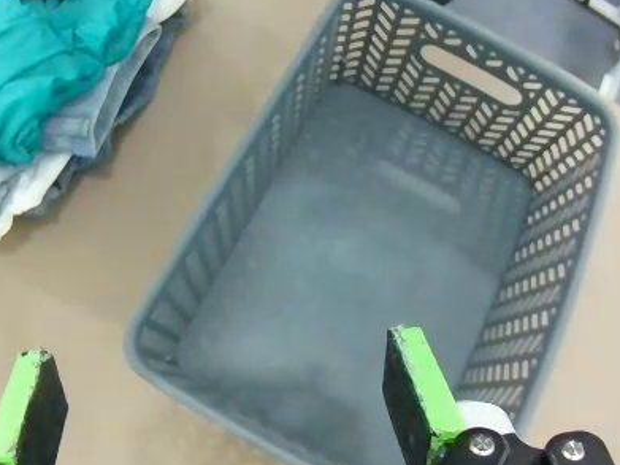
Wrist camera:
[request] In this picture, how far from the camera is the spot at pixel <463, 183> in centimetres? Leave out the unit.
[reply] 47.5
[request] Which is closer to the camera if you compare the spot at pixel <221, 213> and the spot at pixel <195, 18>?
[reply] spot at pixel <221, 213>
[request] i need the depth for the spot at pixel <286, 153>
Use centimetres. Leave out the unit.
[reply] 44.7
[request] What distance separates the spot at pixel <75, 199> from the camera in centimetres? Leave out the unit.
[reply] 43.6
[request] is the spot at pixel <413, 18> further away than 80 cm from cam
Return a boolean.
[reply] false
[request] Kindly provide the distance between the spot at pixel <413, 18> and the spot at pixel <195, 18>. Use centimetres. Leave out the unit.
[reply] 21.3
